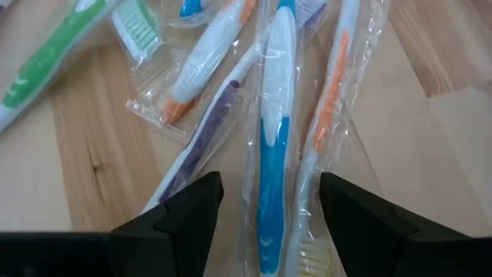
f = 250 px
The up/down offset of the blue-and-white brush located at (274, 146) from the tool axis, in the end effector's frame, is 1.8 cm up.
